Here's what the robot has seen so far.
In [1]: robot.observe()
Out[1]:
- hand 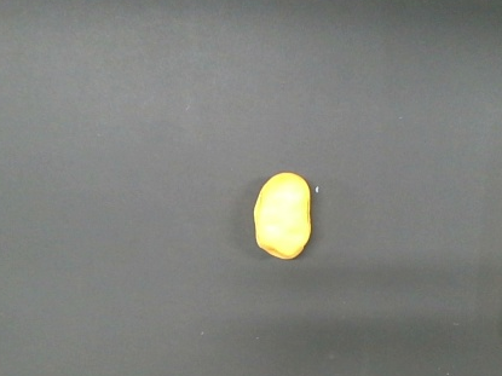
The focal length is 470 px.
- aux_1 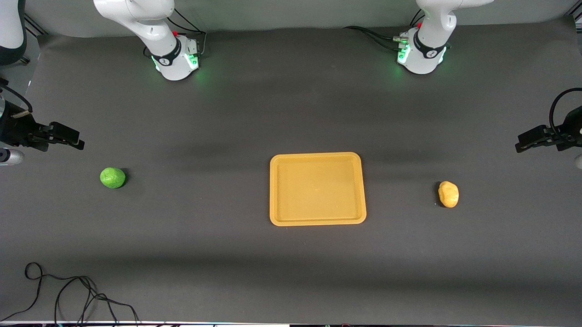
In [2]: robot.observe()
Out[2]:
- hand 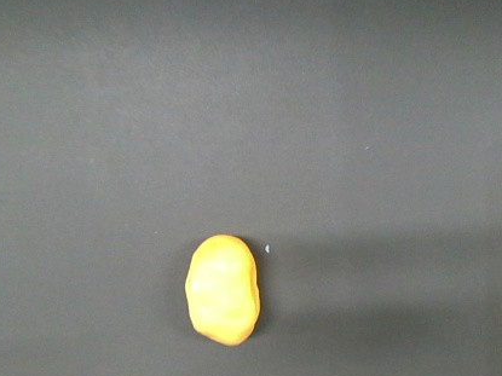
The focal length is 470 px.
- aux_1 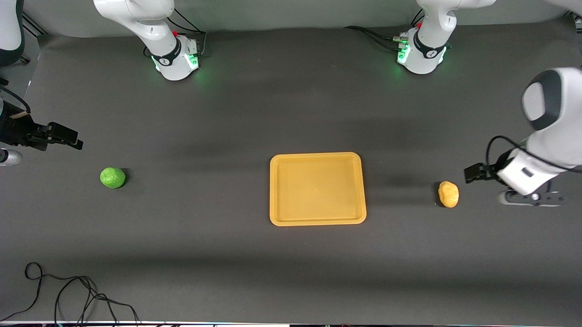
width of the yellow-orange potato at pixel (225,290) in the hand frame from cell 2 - 6.0 cm.
